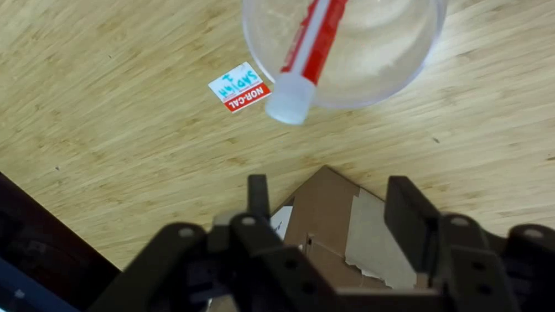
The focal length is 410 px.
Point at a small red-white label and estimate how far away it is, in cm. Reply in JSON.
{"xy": [239, 87], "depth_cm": 37.5}
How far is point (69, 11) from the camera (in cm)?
37.1
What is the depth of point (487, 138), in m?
0.339
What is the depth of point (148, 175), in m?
0.513
